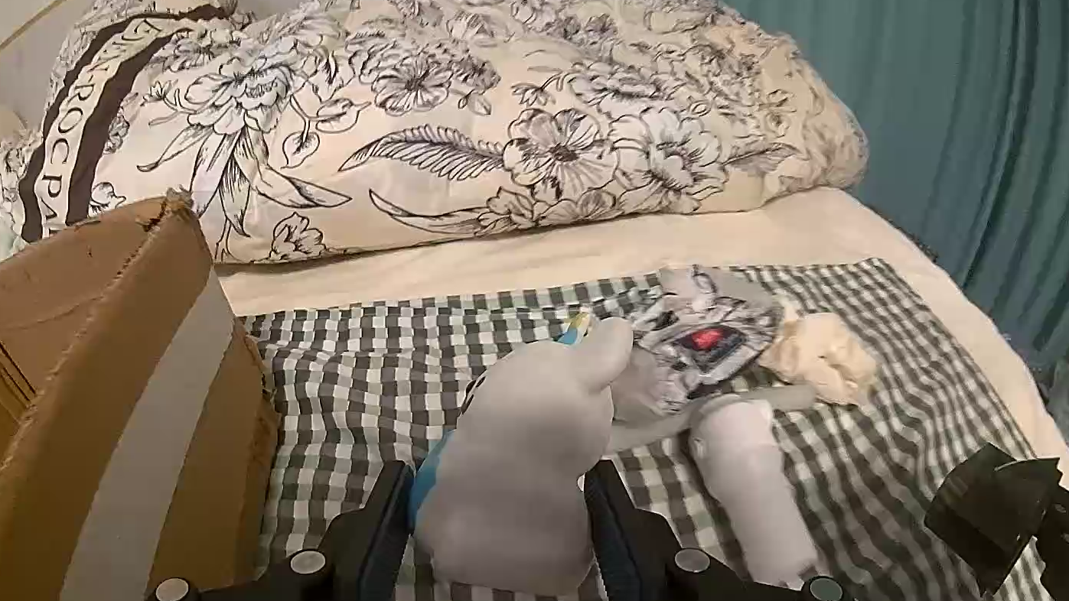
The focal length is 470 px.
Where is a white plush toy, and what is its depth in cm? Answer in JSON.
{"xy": [496, 504], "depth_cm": 9.4}
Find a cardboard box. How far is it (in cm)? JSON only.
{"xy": [92, 424], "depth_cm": 9.6}
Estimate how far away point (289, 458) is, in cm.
24.9
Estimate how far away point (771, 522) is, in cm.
18.3
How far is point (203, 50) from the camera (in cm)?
34.7
